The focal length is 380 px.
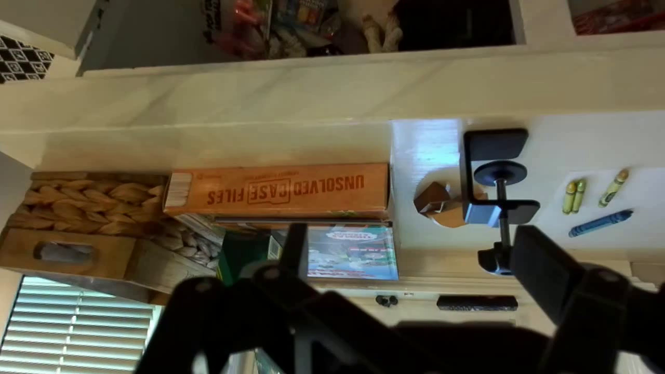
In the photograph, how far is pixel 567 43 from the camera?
34.0cm

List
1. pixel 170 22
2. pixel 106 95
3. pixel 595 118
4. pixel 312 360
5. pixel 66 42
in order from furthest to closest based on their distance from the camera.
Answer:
pixel 170 22 > pixel 66 42 > pixel 106 95 > pixel 595 118 > pixel 312 360

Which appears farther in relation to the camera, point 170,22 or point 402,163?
point 170,22

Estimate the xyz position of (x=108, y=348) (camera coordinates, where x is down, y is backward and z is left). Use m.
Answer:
(0.316, -0.753, 0.447)

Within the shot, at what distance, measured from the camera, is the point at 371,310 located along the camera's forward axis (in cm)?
71.9

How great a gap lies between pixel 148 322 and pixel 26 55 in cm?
51.3

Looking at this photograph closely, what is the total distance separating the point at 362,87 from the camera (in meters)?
0.34

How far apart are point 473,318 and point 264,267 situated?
2.116 feet

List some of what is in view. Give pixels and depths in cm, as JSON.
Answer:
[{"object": "black clamp", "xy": [493, 145], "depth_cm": 33.2}, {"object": "orange box", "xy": [285, 192], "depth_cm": 40.3}]

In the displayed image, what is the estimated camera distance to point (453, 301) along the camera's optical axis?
0.65 meters

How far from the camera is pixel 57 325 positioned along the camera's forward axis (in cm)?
79.0

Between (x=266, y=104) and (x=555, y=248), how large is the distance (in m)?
0.28

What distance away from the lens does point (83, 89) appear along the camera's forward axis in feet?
1.30

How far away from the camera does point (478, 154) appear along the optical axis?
1.115ft

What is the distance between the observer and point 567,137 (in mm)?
335

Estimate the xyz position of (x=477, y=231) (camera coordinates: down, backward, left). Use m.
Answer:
(0.064, -0.566, -0.211)

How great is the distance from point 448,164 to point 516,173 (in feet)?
0.25

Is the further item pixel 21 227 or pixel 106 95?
pixel 21 227
